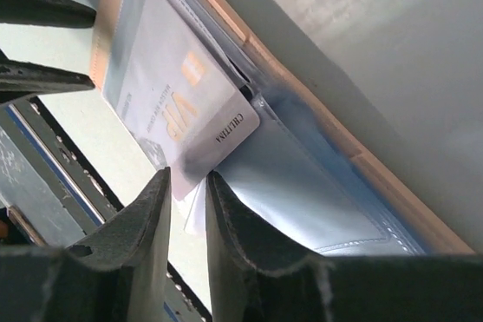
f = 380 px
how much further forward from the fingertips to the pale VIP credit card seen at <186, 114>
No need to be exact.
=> 1 cm
